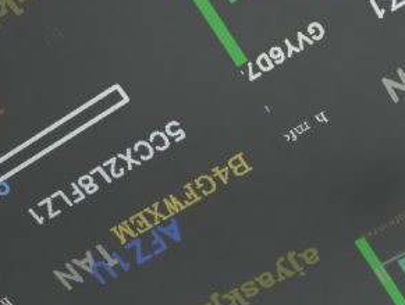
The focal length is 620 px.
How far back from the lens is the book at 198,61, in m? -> It's about 0.123 m away.
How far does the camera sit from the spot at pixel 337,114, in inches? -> About 5.1 in.
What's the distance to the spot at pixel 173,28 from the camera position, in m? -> Roughly 0.120 m from the viewpoint.
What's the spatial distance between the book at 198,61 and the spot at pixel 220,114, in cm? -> About 1.2 cm apart.
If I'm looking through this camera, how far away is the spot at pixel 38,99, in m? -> It's roughly 0.125 m from the lens.
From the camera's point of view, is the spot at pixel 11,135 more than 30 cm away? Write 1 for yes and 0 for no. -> 0
